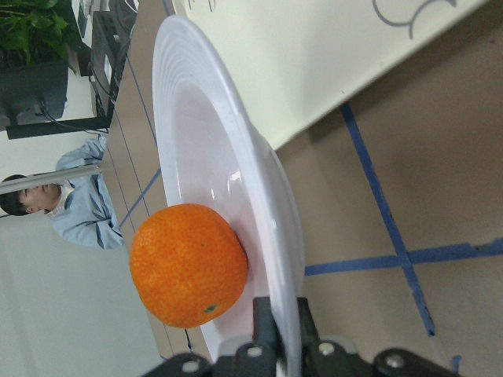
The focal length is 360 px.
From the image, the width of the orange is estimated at 5.7 cm.
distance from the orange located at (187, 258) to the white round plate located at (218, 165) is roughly 7.1 cm
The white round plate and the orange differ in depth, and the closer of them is the orange.
